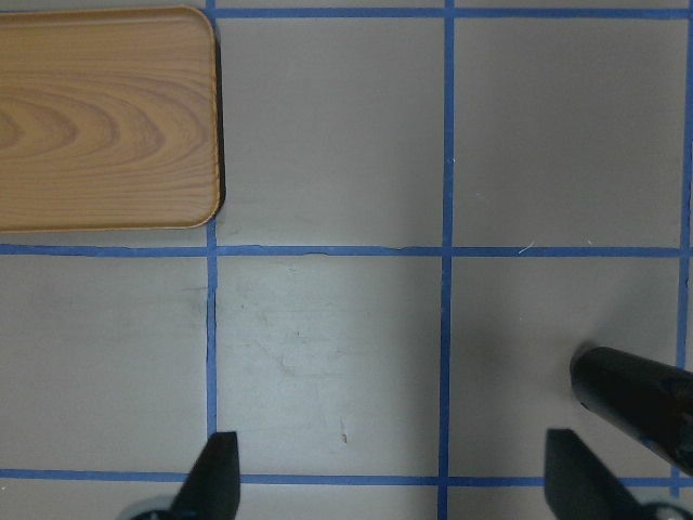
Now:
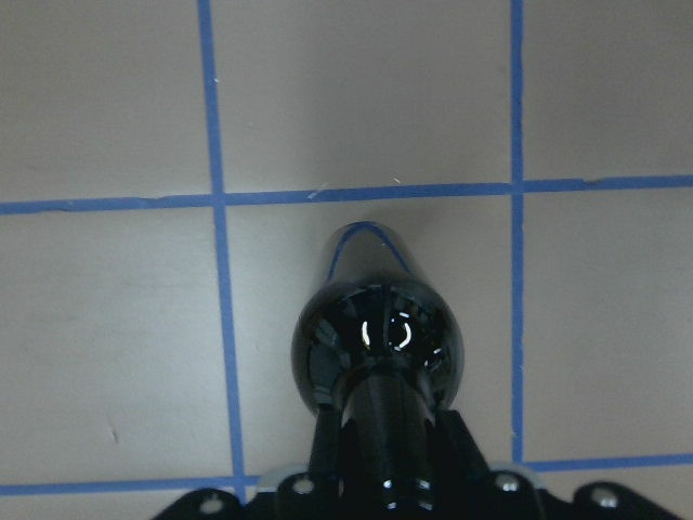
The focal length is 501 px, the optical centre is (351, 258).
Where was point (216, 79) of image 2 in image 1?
[453, 159]
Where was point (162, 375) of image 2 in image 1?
[390, 390]
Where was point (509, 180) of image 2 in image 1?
[679, 246]
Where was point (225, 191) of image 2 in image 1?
[453, 245]
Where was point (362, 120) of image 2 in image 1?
[564, 195]
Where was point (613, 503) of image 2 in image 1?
on the gripper
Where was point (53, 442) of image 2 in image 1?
[295, 440]
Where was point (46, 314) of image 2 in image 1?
[301, 335]
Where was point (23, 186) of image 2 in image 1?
[295, 234]
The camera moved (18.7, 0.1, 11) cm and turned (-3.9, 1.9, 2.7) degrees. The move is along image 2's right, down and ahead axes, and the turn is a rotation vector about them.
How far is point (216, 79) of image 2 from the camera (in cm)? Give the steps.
Match in image 1: (453, 159)
Lens distortion: small
Without the rotation = (453, 159) rotated by (3.9, -1.9, -2.7) degrees = (432, 119)
Shift in x = 432 - 216 = 216 px
Pixels from centre = 432 - 351 = 81 px
Depth = (focal length * move right - pixels from centre * move ahead) / shift = (501 * 18.7 - 81 * 11) / 216 = (9368.7 - 891) / 216 = 8477.7 / 216 = 39.2 cm
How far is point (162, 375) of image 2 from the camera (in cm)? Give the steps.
Match in image 1: (390, 390)
Lens distortion: small
Without the rotation = (390, 390) rotated by (3.9, -1.9, -2.7) degrees = (378, 352)
Shift in x = 378 - 162 = 216 px
Pixels from centre = 378 - 351 = 27 px
Depth = (focal length * move right - pixels from centre * move ahead) / shift = (501 * 18.7 - 27 * 11) / 216 = (9368.7 - 297) / 216 = 9071.7 / 216 = 42.0 cm
